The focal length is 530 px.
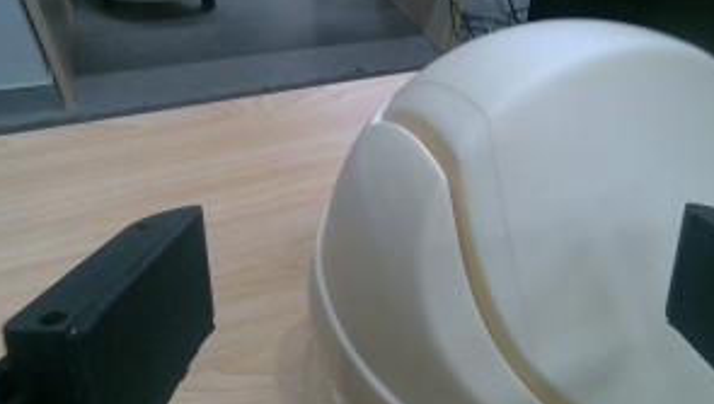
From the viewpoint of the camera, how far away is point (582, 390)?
10.3 centimetres

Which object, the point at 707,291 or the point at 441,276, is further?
the point at 441,276

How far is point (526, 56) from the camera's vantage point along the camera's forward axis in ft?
0.39

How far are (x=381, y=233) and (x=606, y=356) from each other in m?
0.05

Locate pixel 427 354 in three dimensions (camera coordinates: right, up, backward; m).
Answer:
(0.014, -0.031, -0.105)

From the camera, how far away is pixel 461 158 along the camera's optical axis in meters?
0.11

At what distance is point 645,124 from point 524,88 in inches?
1.18

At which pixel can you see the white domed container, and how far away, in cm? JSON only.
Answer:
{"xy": [562, 260], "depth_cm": 10.6}

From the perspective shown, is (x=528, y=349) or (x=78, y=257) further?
(x=78, y=257)

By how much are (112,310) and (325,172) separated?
315 millimetres

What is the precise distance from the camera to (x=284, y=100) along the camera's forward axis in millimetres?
446

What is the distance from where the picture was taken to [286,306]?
0.969ft

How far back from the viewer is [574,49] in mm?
115

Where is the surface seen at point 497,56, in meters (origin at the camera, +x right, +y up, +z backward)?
(0.033, 0.034, -0.121)

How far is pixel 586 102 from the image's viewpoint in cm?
11.1

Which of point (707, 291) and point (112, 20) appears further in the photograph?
point (112, 20)

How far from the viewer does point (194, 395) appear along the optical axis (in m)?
0.26

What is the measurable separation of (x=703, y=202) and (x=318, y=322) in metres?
0.10
